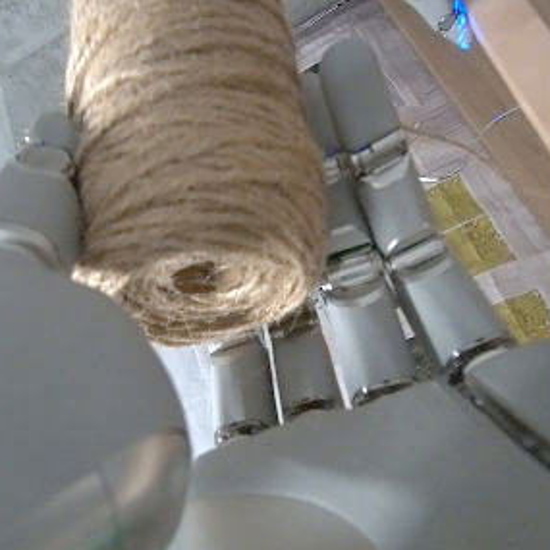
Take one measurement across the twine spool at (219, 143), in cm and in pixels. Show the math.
Real span ≈ 5.1 cm
Edge pixels: (79, 151), (312, 139)
Span in pixels = sqrt((312 - 79)^2 + (151 - 139)^2) = 233 px
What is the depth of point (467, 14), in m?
0.292
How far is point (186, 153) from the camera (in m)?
0.084
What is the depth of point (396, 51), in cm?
78.4
